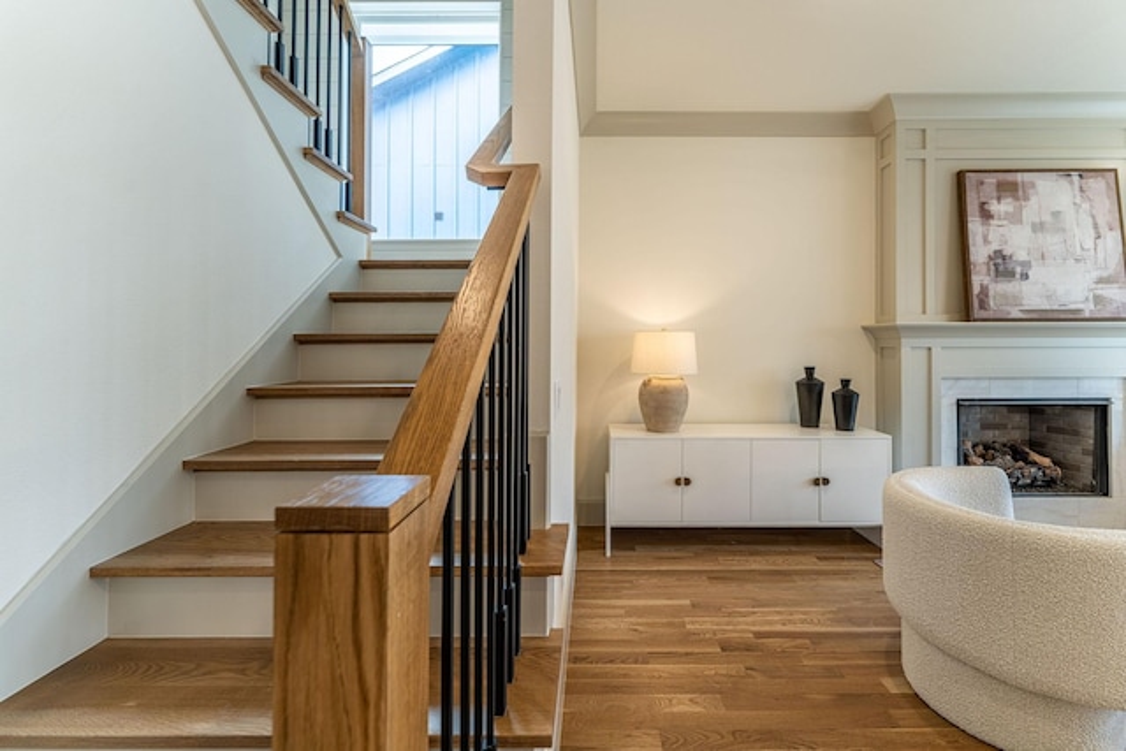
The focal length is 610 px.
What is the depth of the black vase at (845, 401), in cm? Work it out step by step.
Opposite edges: (845, 378), (845, 431)
True size ~ 31.2 cm
Apparent size = 431 - 378 = 53 px
Distance = focal length * true size / apparent size = 610 * 31.2 / 53 = 359.1 cm
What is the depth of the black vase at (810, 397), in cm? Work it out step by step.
Opposite edges: (810, 365), (810, 428)
True size ~ 37.8 cm
Apparent size = 428 - 365 = 63 px
Distance = focal length * true size / apparent size = 610 * 37.8 / 63 = 366.0 cm
